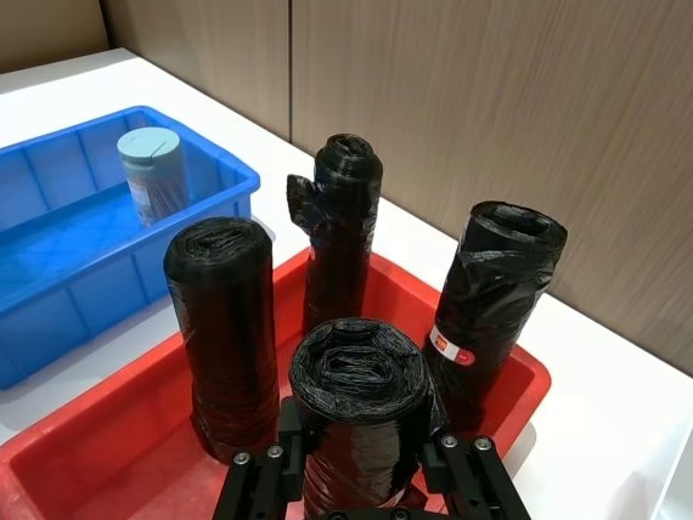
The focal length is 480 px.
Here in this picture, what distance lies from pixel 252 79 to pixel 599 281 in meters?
0.43

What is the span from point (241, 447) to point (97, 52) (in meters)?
0.70

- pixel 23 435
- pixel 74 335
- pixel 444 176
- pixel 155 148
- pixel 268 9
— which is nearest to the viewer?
pixel 23 435

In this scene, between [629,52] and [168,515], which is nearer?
[168,515]

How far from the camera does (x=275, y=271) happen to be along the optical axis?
321 mm

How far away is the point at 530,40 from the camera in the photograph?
0.34 m

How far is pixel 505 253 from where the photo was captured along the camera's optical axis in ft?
0.71

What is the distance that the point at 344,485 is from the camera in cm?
15.4

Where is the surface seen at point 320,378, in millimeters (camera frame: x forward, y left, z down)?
(144, 8, 36)

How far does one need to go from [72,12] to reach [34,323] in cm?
57.0

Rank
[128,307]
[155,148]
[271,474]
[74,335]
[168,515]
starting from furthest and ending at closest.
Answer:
[155,148], [128,307], [74,335], [168,515], [271,474]

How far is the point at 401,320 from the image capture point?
0.33m

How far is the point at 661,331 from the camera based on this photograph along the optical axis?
1.240ft

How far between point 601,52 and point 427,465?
0.976ft

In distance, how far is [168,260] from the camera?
0.620 feet

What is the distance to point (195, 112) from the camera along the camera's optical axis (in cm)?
60.4

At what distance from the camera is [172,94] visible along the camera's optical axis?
2.088 ft

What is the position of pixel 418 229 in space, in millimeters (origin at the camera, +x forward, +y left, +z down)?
(474, -72, -31)

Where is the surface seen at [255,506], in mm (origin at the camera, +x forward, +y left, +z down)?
(127, 24, 66)

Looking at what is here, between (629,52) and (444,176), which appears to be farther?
(444,176)

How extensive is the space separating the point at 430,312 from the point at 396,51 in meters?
0.24

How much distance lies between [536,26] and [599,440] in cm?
29.0

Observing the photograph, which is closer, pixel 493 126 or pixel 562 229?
pixel 562 229
